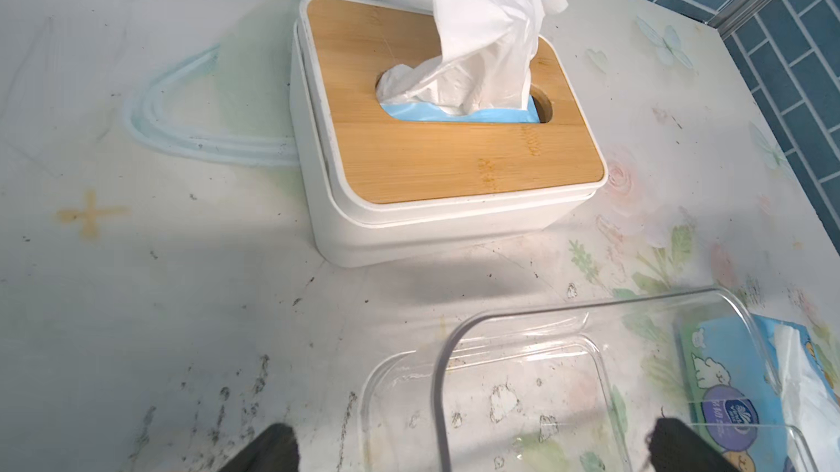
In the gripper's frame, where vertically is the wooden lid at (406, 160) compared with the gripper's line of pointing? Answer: 30mm up
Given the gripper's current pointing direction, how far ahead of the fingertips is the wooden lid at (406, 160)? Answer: Around 107mm
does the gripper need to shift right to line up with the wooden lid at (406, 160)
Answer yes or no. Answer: No
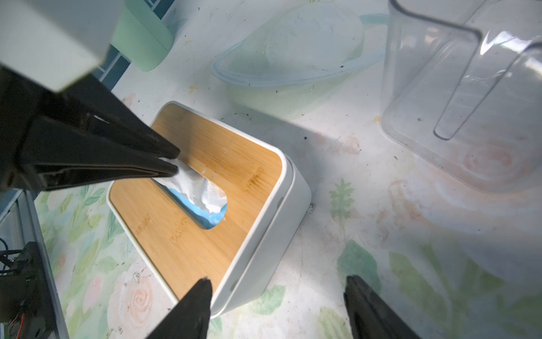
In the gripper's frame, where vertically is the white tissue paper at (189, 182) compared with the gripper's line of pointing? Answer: 14mm up
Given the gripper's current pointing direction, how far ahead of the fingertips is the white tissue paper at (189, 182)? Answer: Around 73mm
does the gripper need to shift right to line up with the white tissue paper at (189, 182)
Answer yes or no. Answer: No
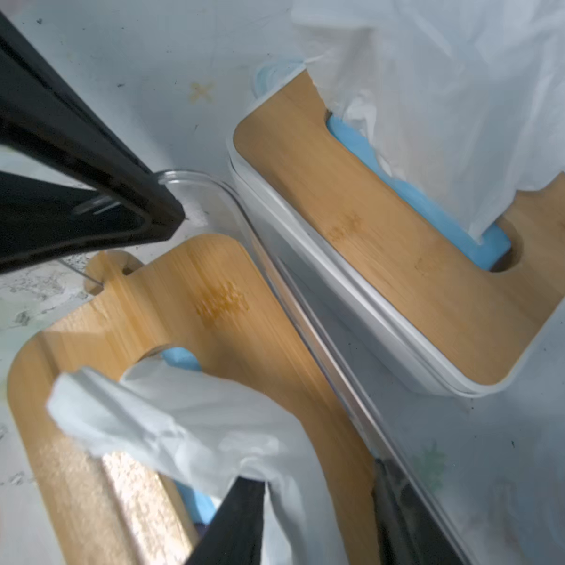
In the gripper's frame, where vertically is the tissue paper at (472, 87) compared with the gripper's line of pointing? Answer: 98mm up
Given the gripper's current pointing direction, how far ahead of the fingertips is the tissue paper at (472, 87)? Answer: Around 65mm
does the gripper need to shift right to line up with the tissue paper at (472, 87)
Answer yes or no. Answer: Yes
